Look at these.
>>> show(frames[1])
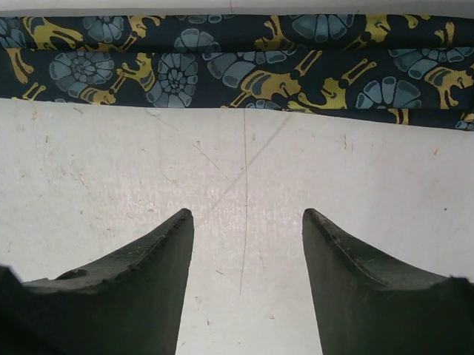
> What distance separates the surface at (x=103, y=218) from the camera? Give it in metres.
about 0.262 m
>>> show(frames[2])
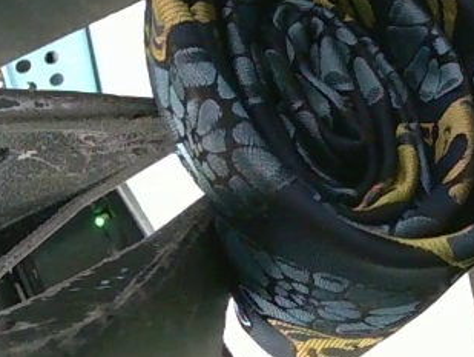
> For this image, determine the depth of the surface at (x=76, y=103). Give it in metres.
about 0.134 m
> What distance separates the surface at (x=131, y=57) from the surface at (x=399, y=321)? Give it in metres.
about 0.260 m
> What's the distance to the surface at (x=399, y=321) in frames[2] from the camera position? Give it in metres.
about 0.109 m
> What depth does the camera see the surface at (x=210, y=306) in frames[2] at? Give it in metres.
about 0.126 m
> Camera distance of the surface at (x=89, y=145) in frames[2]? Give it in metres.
about 0.139 m
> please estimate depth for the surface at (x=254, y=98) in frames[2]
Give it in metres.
about 0.102 m
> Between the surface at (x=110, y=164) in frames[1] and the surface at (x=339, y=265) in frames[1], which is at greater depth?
the surface at (x=110, y=164) in frames[1]
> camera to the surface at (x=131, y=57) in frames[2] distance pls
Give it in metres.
about 0.342 m
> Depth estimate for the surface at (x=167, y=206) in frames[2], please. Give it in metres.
about 0.395 m
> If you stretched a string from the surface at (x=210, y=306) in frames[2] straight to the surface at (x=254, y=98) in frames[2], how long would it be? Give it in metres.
about 0.044 m
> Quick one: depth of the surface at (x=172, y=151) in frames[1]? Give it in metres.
about 0.231 m
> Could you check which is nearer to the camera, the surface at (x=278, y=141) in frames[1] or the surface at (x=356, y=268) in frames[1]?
the surface at (x=356, y=268) in frames[1]
